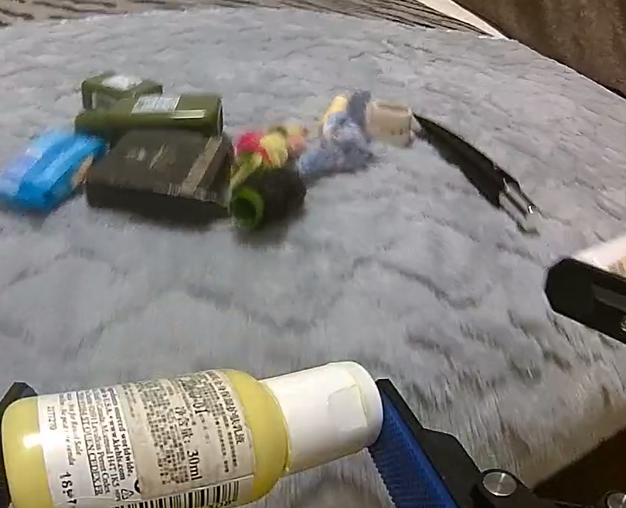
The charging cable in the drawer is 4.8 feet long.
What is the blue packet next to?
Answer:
It is next to a dark box, on the fluffy surface.
How far is point (590, 245) from me, looking through this camera?
Answer:
30.1cm
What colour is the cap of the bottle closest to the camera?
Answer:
White.
Tell me which of point (385, 354) and the point at (392, 120) sits nearer to the lens.
Answer:
point (385, 354)
Tell me which of the small yellow bottle at (157, 451) and the black box at (160, 177) sits nearer to the lens.
Answer:
the small yellow bottle
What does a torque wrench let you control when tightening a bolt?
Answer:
It lets you control how much turning force is applied to the bolt.
Checking: how far is the blue packet at (41, 168) from my camera right now?
Answer:
23.9cm
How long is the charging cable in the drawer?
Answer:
The charging cable is 4.8 feet long.
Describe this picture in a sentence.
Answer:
A gripper holds a labelled bottle in front of a fluffy grey surface where several small items, including boxes and a packet, are scattered.
